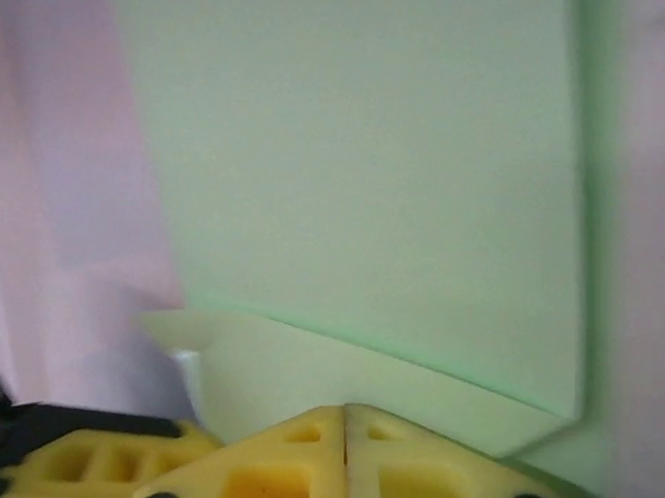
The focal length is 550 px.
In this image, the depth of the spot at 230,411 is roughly 136 mm.
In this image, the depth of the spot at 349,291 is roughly 94 mm.
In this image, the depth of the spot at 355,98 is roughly 80 mm.
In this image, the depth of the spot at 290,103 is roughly 91 mm.
